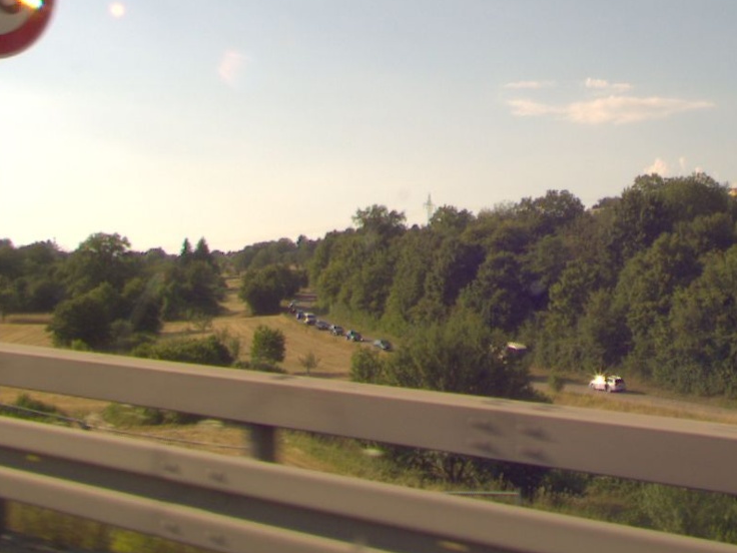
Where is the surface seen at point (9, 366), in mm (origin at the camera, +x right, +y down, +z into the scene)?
(-1532, 363, 4576)

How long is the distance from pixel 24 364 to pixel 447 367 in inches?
1913

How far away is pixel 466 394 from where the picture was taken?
173ft

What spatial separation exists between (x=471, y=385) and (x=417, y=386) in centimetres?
308

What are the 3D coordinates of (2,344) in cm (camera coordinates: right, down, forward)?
(-165, 29, 483)

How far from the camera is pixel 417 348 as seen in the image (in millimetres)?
53164

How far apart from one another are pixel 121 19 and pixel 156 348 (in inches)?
3114

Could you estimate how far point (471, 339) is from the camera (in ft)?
189

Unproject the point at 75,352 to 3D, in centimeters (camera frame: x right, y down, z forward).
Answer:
(-123, 30, 448)

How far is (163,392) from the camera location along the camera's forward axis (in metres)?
81.3

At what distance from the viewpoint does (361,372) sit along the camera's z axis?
6316 cm

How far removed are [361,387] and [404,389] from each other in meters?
8.50

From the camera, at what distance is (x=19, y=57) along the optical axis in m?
5.30

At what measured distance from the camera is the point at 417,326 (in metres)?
56.5

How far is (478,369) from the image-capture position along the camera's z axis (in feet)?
172

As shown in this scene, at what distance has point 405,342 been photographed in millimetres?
55176

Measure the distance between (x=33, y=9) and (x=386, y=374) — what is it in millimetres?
59049
